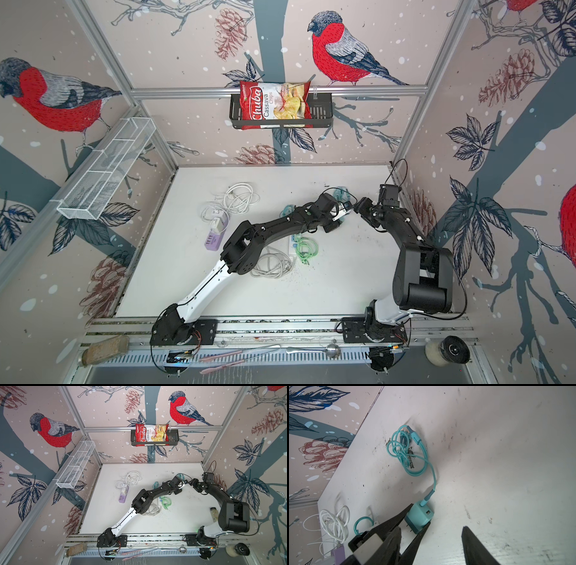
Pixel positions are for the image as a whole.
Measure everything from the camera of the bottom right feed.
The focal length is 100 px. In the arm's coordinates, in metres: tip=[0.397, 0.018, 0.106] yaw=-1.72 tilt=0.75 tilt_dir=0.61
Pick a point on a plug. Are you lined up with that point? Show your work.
Plug: at (419, 519)
Going straight down, the gripper lands at: (460, 507)
Gap right in the picture ≈ -0.066 m
Gap up in the picture ≈ -0.022 m
Picture right, in the arm's axes = (cos(yaw), sin(yaw)) = (cos(-1.72), sin(-1.72)) = (-0.149, -0.989)
Picture up, in the arm's axes = (-sin(yaw), cos(yaw)) = (0.989, -0.149)
Move = gap right × picture right + gap up × picture up = -0.066 × (-0.149, -0.989) + (-0.022) × (0.989, -0.149) = (-0.012, 0.069) m
New position = tip + move = (0.397, 0.018) + (-0.012, 0.069) = (0.385, 0.087) m
Length of the move = √((-0.012)² + 0.069²) = 0.070 m
Lined up (within 0.02 m)? 0.070 ≥ 0.02, so no
